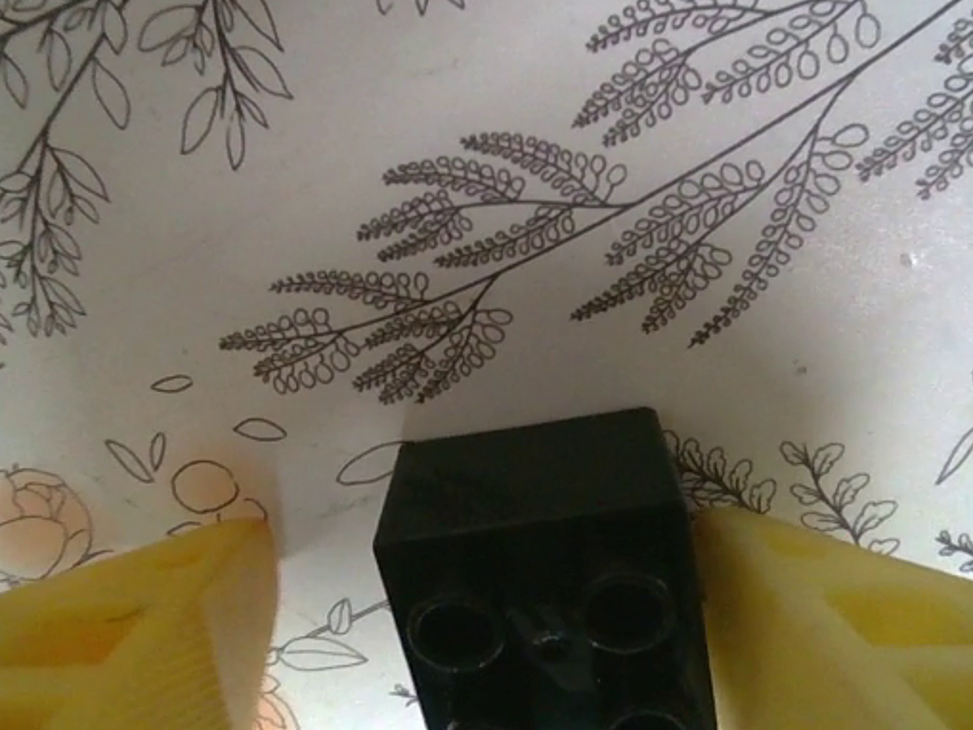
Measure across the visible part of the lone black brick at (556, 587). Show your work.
Real span ≈ 3.1 cm
Endpoints: (393, 610), (694, 569)
Span in pixels = √((694 - 393)² + (610 - 569)²) = 304 px
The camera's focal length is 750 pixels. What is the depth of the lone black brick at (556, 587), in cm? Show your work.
Depth = focal length × real span / span in pixels = 750 × 3.1 / 304 = 7.6 cm
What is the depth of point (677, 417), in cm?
8.8
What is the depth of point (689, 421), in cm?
8.8
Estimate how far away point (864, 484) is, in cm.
8.9
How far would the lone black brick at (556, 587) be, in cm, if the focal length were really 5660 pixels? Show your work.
Depth = focal length × real span / span in pixels = 5660 × 3.1 / 304 = 57.7 cm
